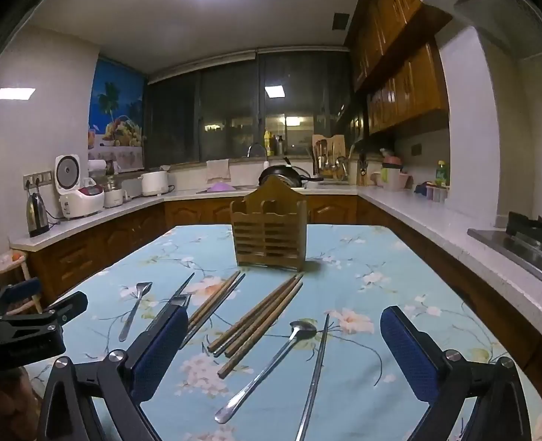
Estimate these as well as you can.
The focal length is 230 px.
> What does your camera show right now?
A kitchen with a table under a light blue floral covering, where chopsticks and metal utensils lie in front of a wooden holder, with black gripper fingers at the bottom edge.
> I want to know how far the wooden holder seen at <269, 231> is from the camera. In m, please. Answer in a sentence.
The camera is 0.450 metres from the wooden holder seen at <269, 231>.
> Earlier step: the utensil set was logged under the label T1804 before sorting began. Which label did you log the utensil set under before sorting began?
The utensil set was logged under the label T1804.
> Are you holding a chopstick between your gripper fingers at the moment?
No, the chopsticks are lying on the table.
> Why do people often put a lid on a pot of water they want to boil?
A lid keeps the heat in, so the water boils sooner.
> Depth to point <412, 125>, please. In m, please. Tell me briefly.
About 1.216 metres from the camera.
